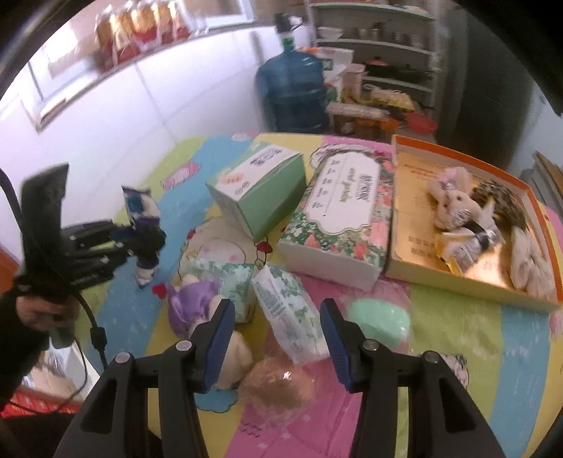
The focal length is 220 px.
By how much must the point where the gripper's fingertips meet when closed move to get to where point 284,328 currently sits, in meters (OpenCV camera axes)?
(0.003, 0.017, 0.006)

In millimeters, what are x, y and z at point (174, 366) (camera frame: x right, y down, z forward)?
(-37, 43, 62)

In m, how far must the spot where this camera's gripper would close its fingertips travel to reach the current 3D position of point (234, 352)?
0.06

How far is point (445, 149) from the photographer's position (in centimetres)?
23.8

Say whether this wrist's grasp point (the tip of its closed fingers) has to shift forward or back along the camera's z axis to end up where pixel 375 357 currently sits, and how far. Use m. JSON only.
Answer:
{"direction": "back", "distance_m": 0.062}

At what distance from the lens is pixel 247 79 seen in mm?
656

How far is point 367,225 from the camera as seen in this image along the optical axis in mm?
158

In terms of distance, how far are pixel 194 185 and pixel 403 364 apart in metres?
0.36

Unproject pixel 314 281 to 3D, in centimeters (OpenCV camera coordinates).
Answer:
(3.4, 3.4, 20.3)

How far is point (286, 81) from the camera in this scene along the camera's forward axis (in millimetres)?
697

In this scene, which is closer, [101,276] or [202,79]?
[101,276]

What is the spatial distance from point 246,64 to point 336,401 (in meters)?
0.98

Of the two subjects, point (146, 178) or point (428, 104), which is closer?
point (146, 178)

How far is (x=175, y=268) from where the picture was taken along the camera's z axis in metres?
0.24

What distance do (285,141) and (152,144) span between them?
1.055ft

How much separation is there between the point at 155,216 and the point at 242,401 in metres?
0.19

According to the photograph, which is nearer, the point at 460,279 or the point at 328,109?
the point at 460,279

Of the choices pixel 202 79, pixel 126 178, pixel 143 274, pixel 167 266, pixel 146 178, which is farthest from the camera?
pixel 202 79

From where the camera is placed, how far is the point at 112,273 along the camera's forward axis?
14.6 centimetres

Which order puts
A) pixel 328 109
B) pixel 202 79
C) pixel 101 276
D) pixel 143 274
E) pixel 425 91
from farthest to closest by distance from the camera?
pixel 425 91, pixel 328 109, pixel 202 79, pixel 143 274, pixel 101 276

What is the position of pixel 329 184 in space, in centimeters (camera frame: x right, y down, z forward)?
(4.7, -5.7, 18.9)

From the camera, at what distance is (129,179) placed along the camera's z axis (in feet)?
1.24

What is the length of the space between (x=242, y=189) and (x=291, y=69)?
79.9cm

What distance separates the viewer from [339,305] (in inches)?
7.31

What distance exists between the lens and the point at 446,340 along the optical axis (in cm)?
14.1

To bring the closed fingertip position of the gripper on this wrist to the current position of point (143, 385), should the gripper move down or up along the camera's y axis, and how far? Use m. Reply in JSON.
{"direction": "down", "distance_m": 0.019}

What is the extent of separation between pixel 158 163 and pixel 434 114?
2.31 m
